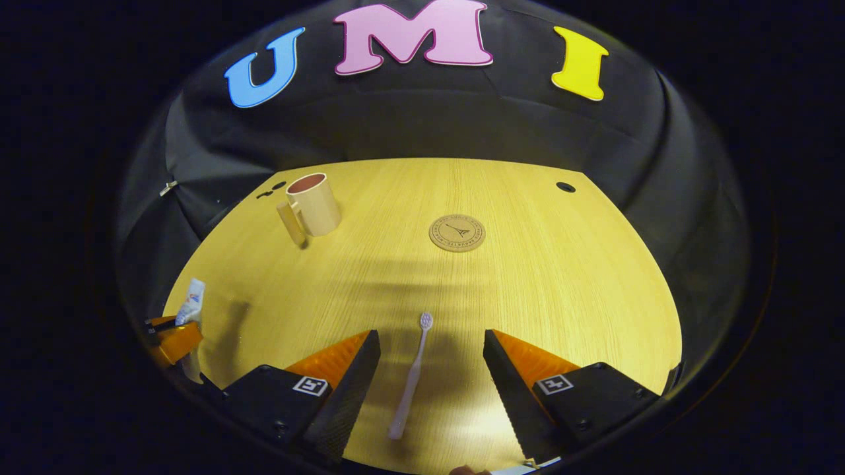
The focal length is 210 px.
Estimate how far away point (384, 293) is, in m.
0.257
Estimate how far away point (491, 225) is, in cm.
34.5
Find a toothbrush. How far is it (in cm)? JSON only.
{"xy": [410, 379], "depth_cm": 17.4}
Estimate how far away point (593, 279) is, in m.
0.245
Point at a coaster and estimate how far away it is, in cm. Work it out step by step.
Location: (457, 233)
Edges: (429, 233), (484, 233)
Size in the image = 484 - 429 = 55 px
True size: about 8.9 cm
Distance = focal length * true size / size in the image = 210 * 8.9 / 55 = 34.0 cm
